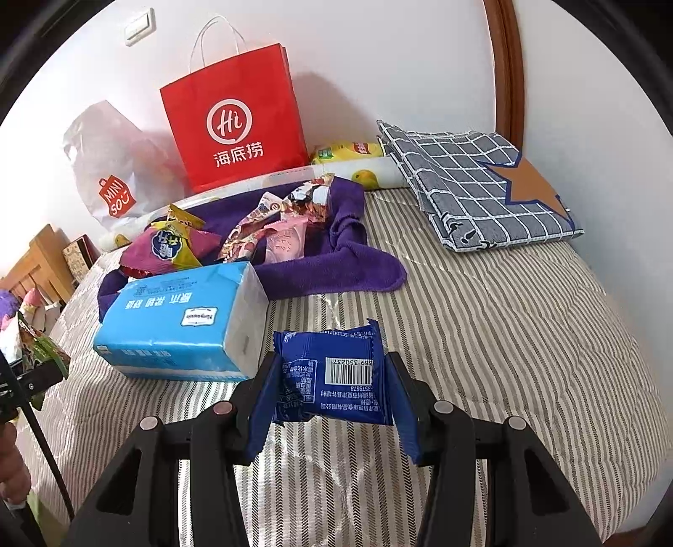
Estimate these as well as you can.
more distant: the point at (415, 490) or the point at (173, 224): point at (173, 224)
the point at (438, 255) z distance from camera (centimetres): 26.1
the point at (213, 280) to the point at (438, 255) dist (centimetres): 22.1
which farther the point at (378, 135) or the point at (195, 162): point at (378, 135)
camera depth of the point at (527, 413) (centimetres): 12.9
the point at (195, 162) ↔ the point at (378, 135) distance (centimetres): 36.5
the point at (213, 280) camera distance (centimetres): 18.2
